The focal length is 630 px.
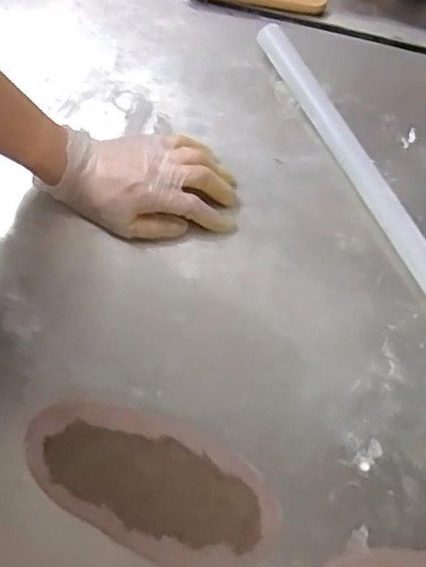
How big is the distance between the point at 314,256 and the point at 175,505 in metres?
0.23

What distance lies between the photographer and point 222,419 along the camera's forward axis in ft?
1.85

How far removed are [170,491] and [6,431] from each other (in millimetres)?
140

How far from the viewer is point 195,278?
591 millimetres

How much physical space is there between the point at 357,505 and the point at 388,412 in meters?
0.07

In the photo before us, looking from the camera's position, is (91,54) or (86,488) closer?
(86,488)

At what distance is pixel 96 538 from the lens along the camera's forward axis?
0.54 meters

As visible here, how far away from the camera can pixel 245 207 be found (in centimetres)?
59.6

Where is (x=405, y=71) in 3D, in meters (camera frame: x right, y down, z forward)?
(0.196, -0.215, 0.623)

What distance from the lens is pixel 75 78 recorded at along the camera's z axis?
0.61 meters

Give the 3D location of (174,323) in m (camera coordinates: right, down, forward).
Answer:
(-0.035, 0.030, 0.584)

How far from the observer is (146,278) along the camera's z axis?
1.936 ft

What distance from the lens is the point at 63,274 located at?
0.58 m

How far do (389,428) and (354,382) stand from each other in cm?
4.3

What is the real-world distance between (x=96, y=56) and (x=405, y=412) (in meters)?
0.43

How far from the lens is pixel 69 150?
0.55 metres

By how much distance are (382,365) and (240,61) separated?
0.31 m

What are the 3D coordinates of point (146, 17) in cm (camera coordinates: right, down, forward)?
(-7.1, -28.2, 62.9)

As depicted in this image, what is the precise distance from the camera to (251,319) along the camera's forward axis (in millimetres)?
585
